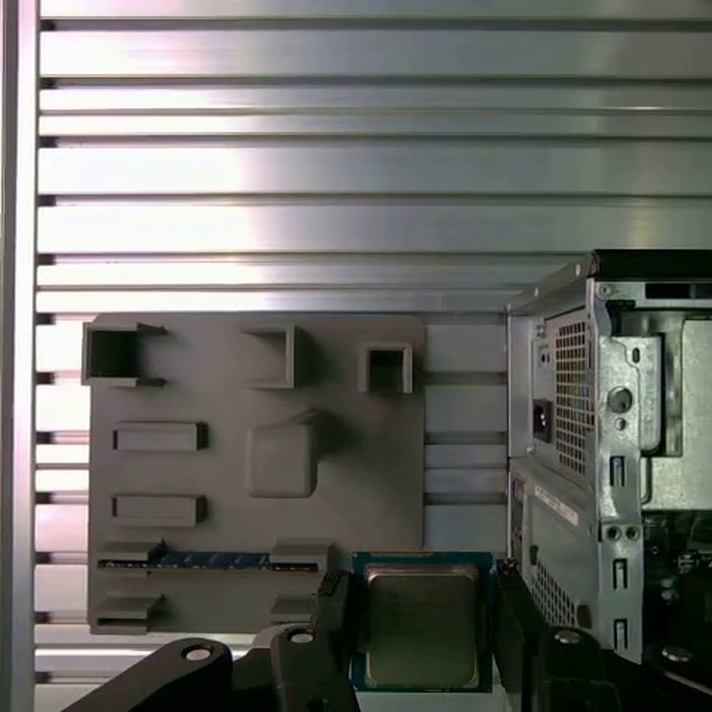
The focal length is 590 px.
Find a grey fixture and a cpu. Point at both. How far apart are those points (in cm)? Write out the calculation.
Grey fixture: at (257, 462), depth ≈ 24.3 cm
Cpu: at (422, 625), depth ≈ 14.7 cm
Difference across the image ≈ 6.8 cm
Depth difference = 24.3 - 14.7 = 9.6 cm
Distance = √(difference across the image² + depth difference²) = √(6.8² + 9.6²) = 11.8 cm
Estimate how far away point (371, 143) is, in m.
0.39
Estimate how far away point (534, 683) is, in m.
0.10
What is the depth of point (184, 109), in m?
0.39
